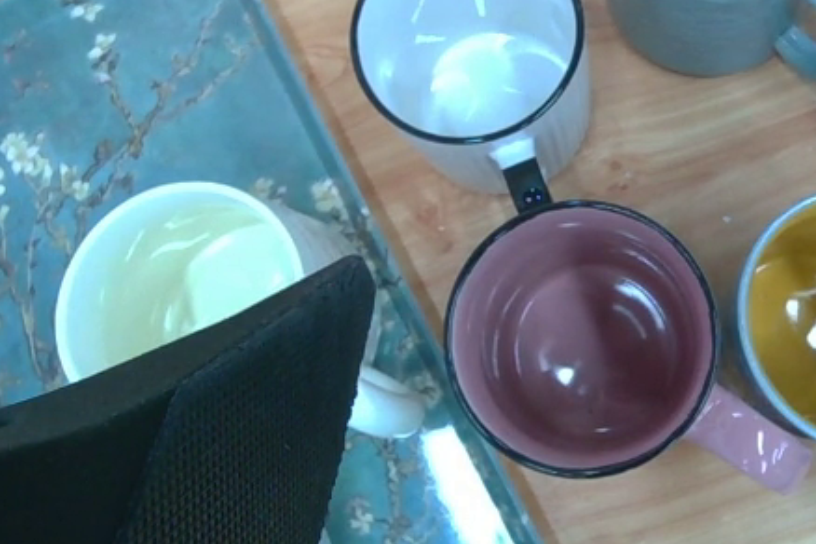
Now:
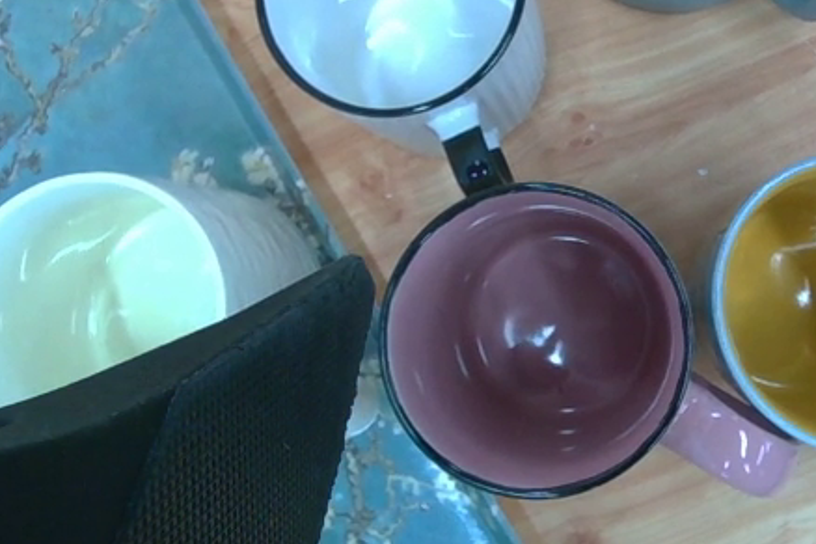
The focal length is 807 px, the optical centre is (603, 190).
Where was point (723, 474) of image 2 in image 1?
[743, 467]
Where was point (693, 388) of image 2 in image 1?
[719, 389]
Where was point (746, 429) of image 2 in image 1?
[764, 428]
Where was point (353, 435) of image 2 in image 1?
[389, 442]
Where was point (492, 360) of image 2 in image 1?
[529, 380]
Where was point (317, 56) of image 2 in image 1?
[393, 92]
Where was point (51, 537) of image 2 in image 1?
on the gripper
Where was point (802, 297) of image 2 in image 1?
out of view
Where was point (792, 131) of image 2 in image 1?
[809, 185]
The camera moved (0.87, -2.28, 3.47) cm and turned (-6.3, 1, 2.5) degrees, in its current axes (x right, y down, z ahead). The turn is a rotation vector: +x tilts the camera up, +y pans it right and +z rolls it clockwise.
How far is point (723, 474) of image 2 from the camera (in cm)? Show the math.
In image 1: (743, 467)
Lens distortion: small
Corrected for the turn = (743, 467) rotated by (6.3, -1, -2.5) degrees = (734, 365)
Shift in y = 365 - 474 = -109 px
Pixels from centre = 365 - 190 = 175 px
Depth = (focal length * move down - pixels from centre * move ahead) / shift = (807 * (-2.28) - 175 * 3.47) / (-109) = (-1839.96 - 607.25) / (-109) = -2447.21 / (-109) = 22.5 cm
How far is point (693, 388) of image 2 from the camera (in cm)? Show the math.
In image 1: (719, 389)
Lens distortion: small
Corrected for the turn = (719, 389) rotated by (6.3, -1, -2.5) degrees = (709, 292)
Shift in y = 292 - 388 = -96 px
Pixels from centre = 292 - 190 = 102 px
Depth = (focal length * move down - pixels from centre * move ahead) / shift = (807 * (-2.28) - 102 * 3.47) / (-96) = (-1839.96 - 353.94) / (-96) = -2193.9 / (-96) = 22.9 cm
